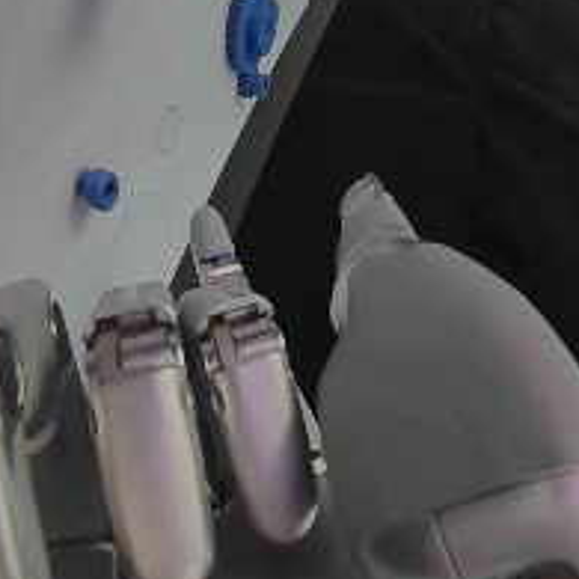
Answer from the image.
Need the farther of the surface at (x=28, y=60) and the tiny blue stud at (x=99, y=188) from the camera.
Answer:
The tiny blue stud at (x=99, y=188)
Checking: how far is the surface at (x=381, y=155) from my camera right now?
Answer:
Around 79.9 centimetres
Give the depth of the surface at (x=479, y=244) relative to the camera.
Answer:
Around 74.5 centimetres
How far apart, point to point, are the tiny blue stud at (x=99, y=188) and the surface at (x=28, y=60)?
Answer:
Around 4.7 centimetres
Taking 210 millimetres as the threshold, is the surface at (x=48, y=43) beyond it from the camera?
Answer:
Nope
